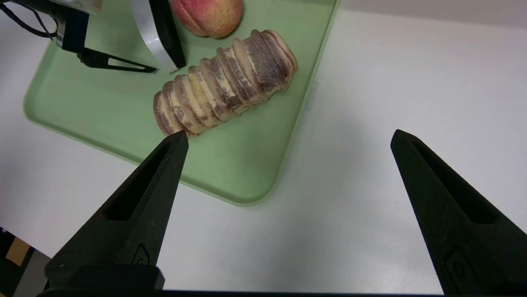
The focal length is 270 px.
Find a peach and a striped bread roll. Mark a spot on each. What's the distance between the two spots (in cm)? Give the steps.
Peach: at (209, 17), depth ≈ 26.2 cm
Striped bread roll: at (235, 81), depth ≈ 24.6 cm
Gap in the image plane ≈ 7.3 cm
Depth gap = 26.2 - 24.6 = 1.6 cm
Total distance = √(gap in the image plane² + depth gap²) = √(7.3² + 1.6²) = 7.5 cm
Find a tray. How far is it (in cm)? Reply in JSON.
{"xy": [90, 103], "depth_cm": 34.5}
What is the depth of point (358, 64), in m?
0.261
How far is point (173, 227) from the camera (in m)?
0.280
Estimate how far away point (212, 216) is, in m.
0.271
